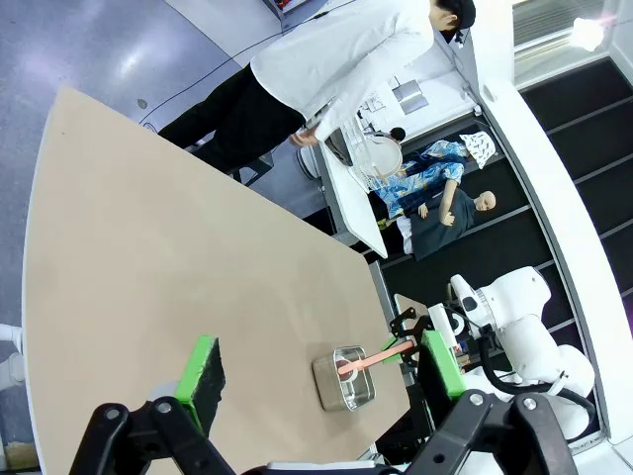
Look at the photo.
So how far is the point at [573, 95] from the point at [611, 359]?
[1] 4.49 meters
[2] 2.47 meters
[3] 0.75 meters
[4] 1.36 meters
[2] 2.47 meters
Determine the distance from the point at [496, 216] to the point at [382, 368].
[1] 4.77 meters
[2] 8.89 meters
[3] 2.55 meters
[3] 2.55 meters
What's farther from the viewpoint: the point at [573, 95] or the point at [382, 368]?
[1] the point at [573, 95]
[2] the point at [382, 368]
[1] the point at [573, 95]
Looking at this photo, what's the depth of the point at [595, 345]?
[1] 1.27 meters
[2] 2.27 meters
[2] 2.27 meters
Could you estimate how much farther the point at [496, 216] is from the camera than the point at [611, 359]?
[1] 1.63 meters
[2] 0.45 meters
[3] 0.86 meters
[4] 3.09 meters
[3] 0.86 meters
Checking: how far is the point at [71, 236] from the point at [595, 345]?
[1] 1.32 meters
[2] 3.37 meters
[3] 2.11 meters
[4] 0.83 meters
[2] 3.37 meters
What's the z-distance of the point at [231, 375] from the camera?
[1] 0.46 meters
[2] 0.95 meters
[1] 0.46 meters
How much distance separates the camera from the point at [71, 236]?
[1] 0.08 meters
[2] 0.16 meters
[3] 0.32 meters
[4] 0.04 meters
[3] 0.32 meters
